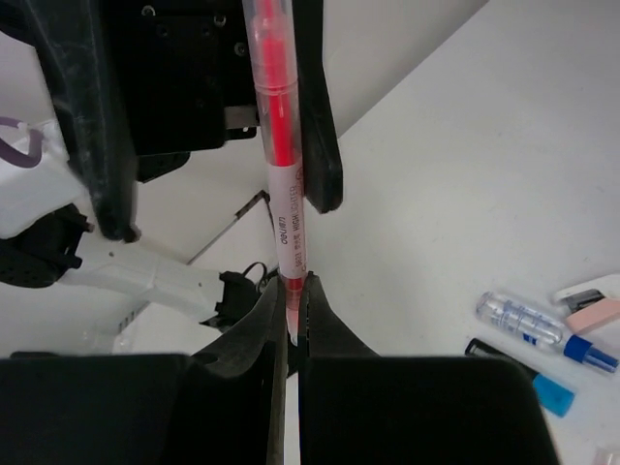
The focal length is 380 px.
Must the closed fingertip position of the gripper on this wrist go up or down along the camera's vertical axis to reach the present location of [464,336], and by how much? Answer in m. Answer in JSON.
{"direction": "down", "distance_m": 0.098}

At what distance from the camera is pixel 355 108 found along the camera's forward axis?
756 mm

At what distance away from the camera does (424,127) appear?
2.012 ft

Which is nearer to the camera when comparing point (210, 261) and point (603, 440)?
point (603, 440)

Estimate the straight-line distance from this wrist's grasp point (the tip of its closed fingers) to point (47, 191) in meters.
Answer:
0.268

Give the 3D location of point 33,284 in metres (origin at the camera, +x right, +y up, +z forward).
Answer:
(-0.296, -0.052, 0.403)

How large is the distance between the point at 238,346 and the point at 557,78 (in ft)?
1.895

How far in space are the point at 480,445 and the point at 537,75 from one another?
616mm

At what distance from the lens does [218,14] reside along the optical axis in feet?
0.467

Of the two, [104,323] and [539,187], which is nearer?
[539,187]

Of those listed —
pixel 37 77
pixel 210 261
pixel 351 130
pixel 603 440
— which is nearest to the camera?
pixel 603 440

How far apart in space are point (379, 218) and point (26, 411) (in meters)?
0.585

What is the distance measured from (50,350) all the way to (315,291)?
4.132 ft

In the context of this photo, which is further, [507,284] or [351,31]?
[351,31]

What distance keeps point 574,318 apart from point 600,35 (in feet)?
1.220

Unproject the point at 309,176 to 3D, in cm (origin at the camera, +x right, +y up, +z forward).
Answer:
(-0.1, 1.6, 10.5)

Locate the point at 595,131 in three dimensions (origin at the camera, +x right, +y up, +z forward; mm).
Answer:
(326, 120, 435)

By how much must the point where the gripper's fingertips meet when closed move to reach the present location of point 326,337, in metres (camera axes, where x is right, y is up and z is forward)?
(0.009, -0.004, -0.063)

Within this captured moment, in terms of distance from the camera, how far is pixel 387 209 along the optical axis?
59.7 cm

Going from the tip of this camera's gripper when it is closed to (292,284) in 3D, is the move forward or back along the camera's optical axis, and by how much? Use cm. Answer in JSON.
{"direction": "back", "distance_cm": 2.0}

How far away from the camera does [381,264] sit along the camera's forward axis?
1.842 ft

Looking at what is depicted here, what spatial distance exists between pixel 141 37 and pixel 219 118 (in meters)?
0.039

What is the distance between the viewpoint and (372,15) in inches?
25.15

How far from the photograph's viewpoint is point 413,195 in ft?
1.880

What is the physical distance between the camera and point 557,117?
473mm

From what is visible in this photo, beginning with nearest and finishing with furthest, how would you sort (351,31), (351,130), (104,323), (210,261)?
1. (351,31)
2. (351,130)
3. (210,261)
4. (104,323)

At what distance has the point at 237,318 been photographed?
0.546 metres
